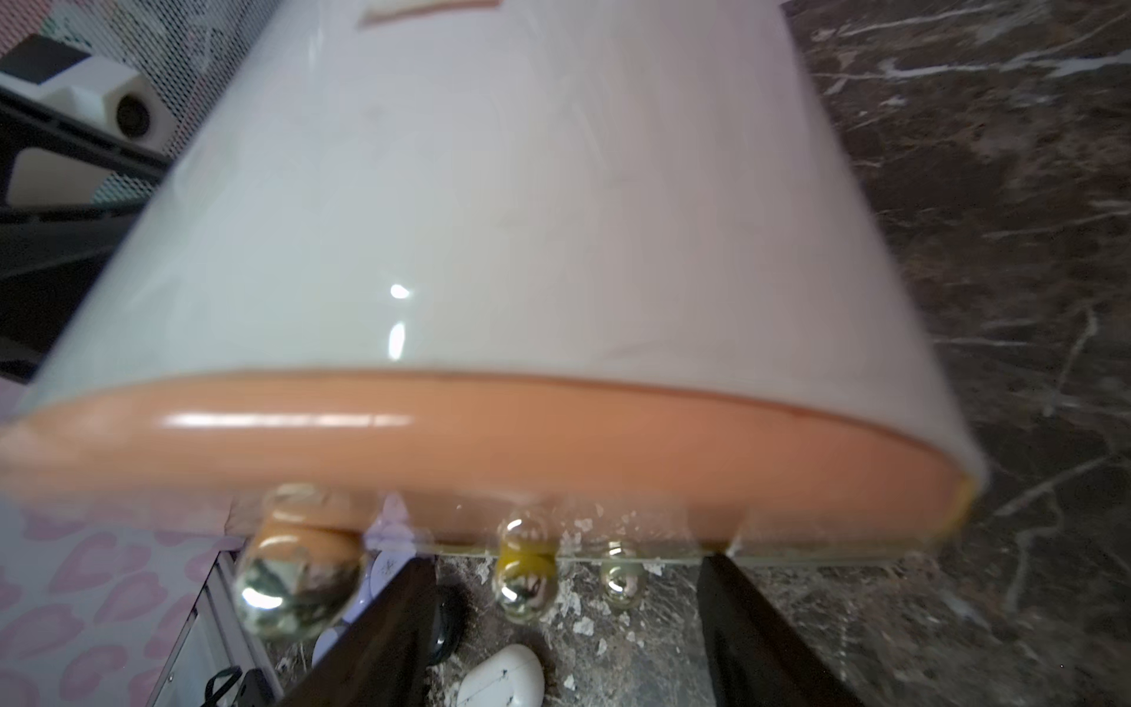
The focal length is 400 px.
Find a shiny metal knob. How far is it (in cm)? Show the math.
Location: (618, 592)
Endpoints: (599, 575), (646, 575)
Span in the image = 646 − 599 = 47 px
Physical span ≈ 2.9 cm
Depth = focal length × physical span / span in the image = 400 × 2.9 / 47 = 24.7 cm
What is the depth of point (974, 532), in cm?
17.6
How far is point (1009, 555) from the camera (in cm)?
16.8
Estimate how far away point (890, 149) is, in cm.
25.2
